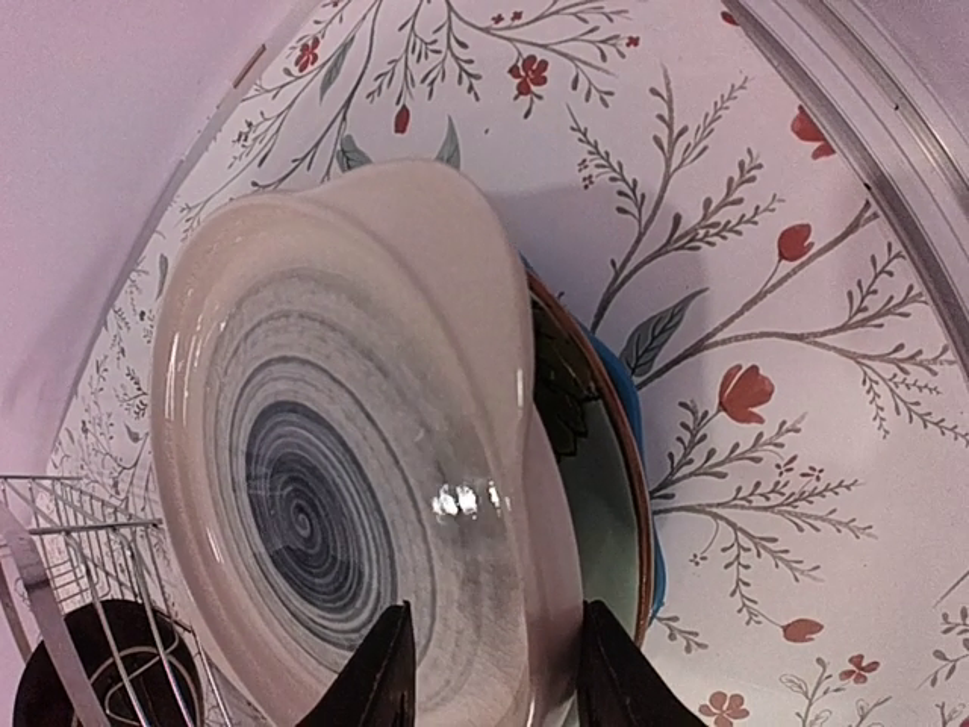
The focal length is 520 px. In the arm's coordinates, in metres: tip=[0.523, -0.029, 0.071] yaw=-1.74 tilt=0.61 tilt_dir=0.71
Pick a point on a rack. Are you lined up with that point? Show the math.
Rack: pixel (112, 564)
Spot straight below the gripper: (590, 522)
Gap right in the picture ≈ -0.424 m
Gap up in the picture ≈ -0.138 m
Picture right, in the arm's axes = (cos(yaw), sin(yaw)) = (cos(-1.74), sin(-1.74)) = (-0.168, -0.986)
Picture up, in the arm's axes = (-sin(yaw), cos(yaw)) = (0.986, -0.168)
Move = gap right × picture right + gap up × picture up = -0.424 × (-0.168, -0.986) + (-0.138) × (0.986, -0.168) = (-0.065, 0.441) m
Goal = tip + move = (0.523, -0.029) + (-0.065, 0.441) = (0.458, 0.412) m
Distance to move = √((-0.065)² + 0.441²) = 0.446 m
Lined up (within 0.02 m)? 0.446 ≥ 0.02, so no
